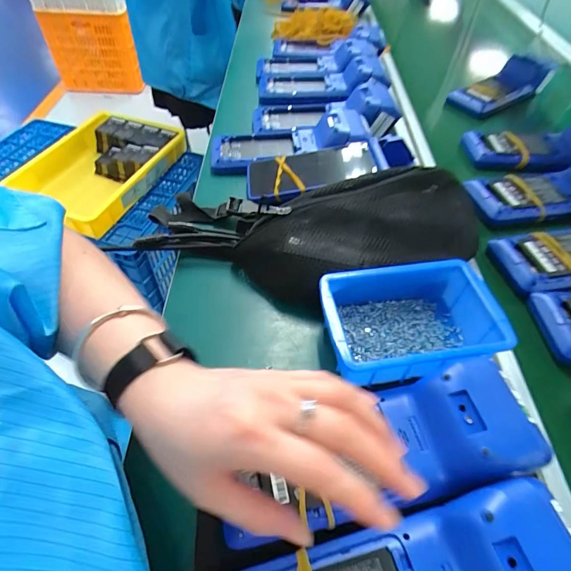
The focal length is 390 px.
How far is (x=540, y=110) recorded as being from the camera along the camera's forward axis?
0.788m

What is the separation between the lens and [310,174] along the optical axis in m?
0.492

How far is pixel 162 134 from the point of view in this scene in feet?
3.331

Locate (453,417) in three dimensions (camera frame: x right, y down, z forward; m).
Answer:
(0.116, 0.091, 0.268)

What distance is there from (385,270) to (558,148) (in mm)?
431

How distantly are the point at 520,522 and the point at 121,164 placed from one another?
3.334 feet

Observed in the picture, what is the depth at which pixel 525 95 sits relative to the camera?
2.380 feet

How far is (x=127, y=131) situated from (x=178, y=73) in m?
0.204

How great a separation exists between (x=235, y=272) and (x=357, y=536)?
268 millimetres

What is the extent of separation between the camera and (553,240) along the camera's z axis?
44.5 centimetres

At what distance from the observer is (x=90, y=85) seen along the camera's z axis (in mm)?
1743

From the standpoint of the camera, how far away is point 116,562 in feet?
0.594

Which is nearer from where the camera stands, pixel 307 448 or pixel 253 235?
pixel 307 448

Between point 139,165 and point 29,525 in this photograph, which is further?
point 139,165

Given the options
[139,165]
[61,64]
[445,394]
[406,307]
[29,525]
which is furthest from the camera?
[61,64]

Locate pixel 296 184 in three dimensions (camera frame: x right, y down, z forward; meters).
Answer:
(0.013, -0.125, 0.475)

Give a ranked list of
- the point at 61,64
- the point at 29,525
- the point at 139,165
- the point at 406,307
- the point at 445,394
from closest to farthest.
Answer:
the point at 29,525, the point at 445,394, the point at 406,307, the point at 139,165, the point at 61,64

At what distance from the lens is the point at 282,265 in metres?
0.388

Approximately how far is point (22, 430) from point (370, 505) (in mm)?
164

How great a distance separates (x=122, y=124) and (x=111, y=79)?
92.1cm

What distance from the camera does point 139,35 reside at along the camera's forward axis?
97.0 cm

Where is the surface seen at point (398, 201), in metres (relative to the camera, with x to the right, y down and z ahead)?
(0.120, -0.089, 0.408)
